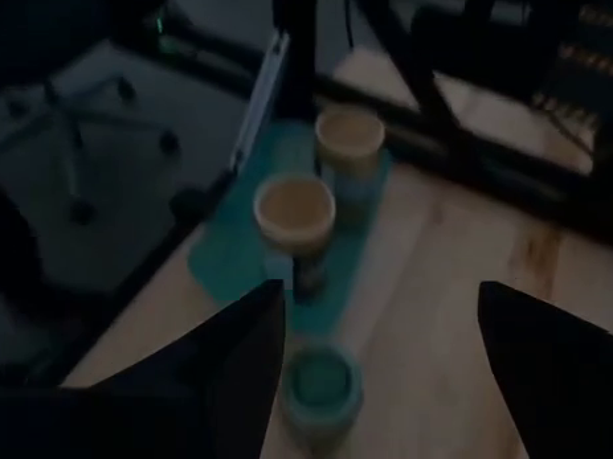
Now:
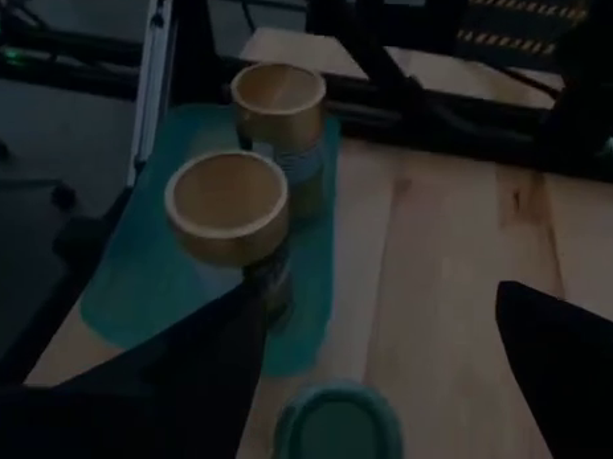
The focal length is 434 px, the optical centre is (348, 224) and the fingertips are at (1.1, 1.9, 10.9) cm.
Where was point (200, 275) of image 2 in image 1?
[265, 253]
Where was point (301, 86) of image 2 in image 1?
[365, 136]
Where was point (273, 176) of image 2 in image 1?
[327, 202]
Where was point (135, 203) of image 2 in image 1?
[232, 192]
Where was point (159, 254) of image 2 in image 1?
[242, 229]
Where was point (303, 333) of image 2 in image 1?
[326, 309]
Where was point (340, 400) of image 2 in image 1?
[333, 360]
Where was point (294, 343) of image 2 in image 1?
[318, 313]
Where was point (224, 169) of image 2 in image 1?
[296, 189]
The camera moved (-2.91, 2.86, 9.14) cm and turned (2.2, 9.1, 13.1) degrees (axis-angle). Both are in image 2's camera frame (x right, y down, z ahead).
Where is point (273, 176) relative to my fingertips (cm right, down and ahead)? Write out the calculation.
Match in image 1: (327, 202)
Lens distortion: small
Corrected for the turn = (327, 202) rotated by (-2.2, -9.1, -13.1) degrees = (255, 232)
Parallax in y = 232 − 176 = 56 px
Pixels from centre = 232 − 224 = 8 px
Depth = (focal length × move down − pixels from centre × move ahead) ÷ parallax = (434 × 2.86 − 8 × 9.14) ÷ 56 = (1241.24 − 73.12) ÷ 56 = 1168.12 ÷ 56 = 20.9 cm
Right of the camera = (x − centre x) × depth ÷ focal length = (273 − 348) × 20.9 ÷ 434 = -3.6 cm
Down from the camera = (y − centre y) × depth ÷ focal length = (176 − 224) × 20.9 ÷ 434 = -2.3 cm
From the fingertips = (right, down, depth) − fingertips = (-3.6, -2.3, 20.9) − (1.1, 1.9, 10.9) = (-4.7, -4.2, 10.0) cm
Between the fingers? no
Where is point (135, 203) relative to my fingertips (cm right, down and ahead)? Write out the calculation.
Match in image 1: (232, 192)
Lens distortion: small
Corrected for the turn = (232, 192) rotated by (-2.2, -9.1, -13.1) degrees = (152, 244)
Parallax in y = 244 − 203 = 41 px
Pixels from centre = 244 − 224 = 20 px
Depth = (focal length × move down − pixels from centre × move ahead) ÷ parallax = (434 × 2.86 − 20 × 9.14) ÷ 41 = (1241.24 − 182.8) ÷ 41 = 1058.44 ÷ 41 = 25.8 cm
Right of the camera = (x − centre x) × depth ÷ focal length = (135 − 348) × 25.8 ÷ 434 = -12.7 cm
Down from the camera = (y − centre y) × depth ÷ focal length = (203 − 224) × 25.8 ÷ 434 = -1.2 cm
From the fingertips = (right, down, depth) − fingertips = (-12.7, -1.2, 25.8) − (1.1, 1.9, 10.9) = (-13.8, -3.1, 14.9) cm
Between the fingers? no
